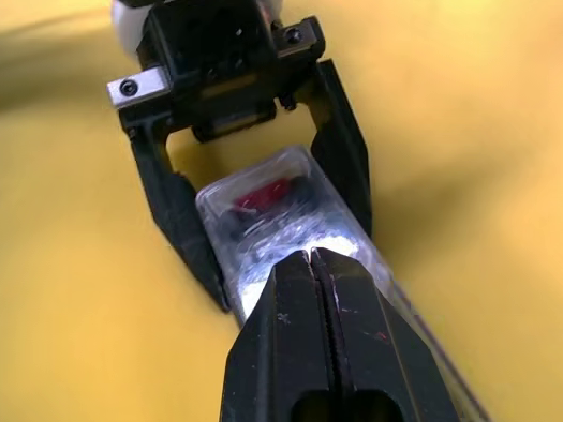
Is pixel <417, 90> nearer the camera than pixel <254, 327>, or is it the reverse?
Pixel <254, 327>.
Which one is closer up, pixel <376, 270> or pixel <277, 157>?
Pixel <376, 270>.
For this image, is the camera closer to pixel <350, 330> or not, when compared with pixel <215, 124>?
Yes.
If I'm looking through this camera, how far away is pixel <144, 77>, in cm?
14.8 cm.
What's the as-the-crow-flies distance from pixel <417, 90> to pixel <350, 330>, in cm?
16.0 cm.
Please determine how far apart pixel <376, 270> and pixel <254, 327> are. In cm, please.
5.9 cm.
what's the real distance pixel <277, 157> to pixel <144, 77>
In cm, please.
5.5 cm.
